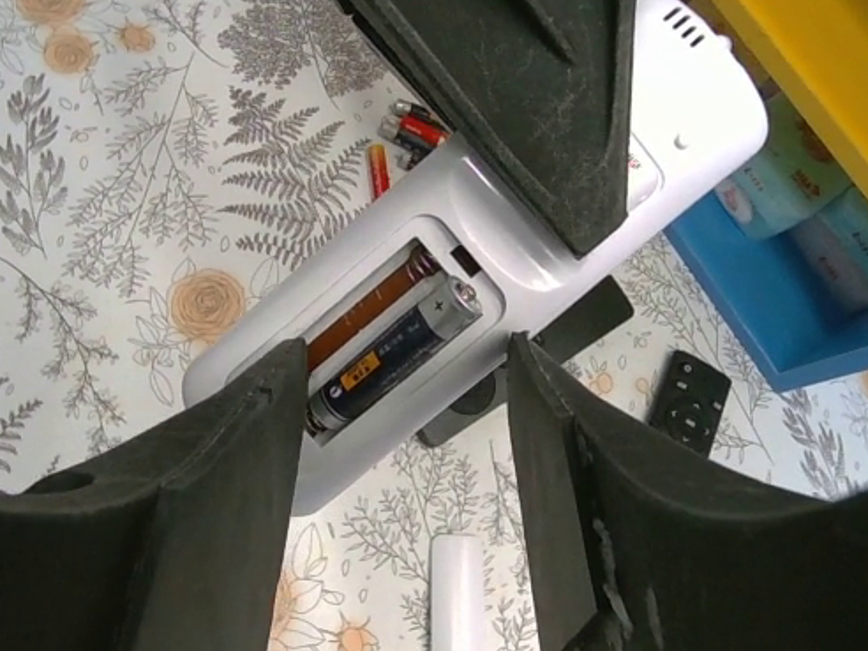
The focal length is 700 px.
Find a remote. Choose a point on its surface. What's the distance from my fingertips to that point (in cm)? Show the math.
Where the fingertips would meet: pixel (405, 356), depth ≈ 14.9 cm
Remote: pixel (690, 396), depth ≈ 39.6 cm
Ahead = object depth − fingertip depth = 39.6 − 14.9 = 24.7 cm
Right of the fingertips ≈ 16.1 cm
Down from the fingertips ≈ 5.5 cm
Distance = √(ahead² + right² + down²) = √(24.7² + 16.1² + 5.5²) = 30.0 cm
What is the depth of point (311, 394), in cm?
14.7
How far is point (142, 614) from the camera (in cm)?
6.1
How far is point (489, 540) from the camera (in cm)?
35.7
